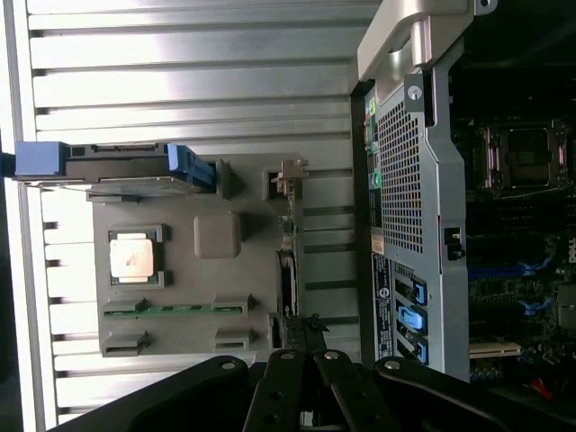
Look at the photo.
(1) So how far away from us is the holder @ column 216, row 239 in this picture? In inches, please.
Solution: Its depth is about 9.1 in.
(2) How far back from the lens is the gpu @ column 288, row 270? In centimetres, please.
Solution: Looks like 29.8 cm.
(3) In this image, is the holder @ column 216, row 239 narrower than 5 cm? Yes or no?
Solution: yes
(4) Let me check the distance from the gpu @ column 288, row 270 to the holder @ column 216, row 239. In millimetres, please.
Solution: About 86 mm.
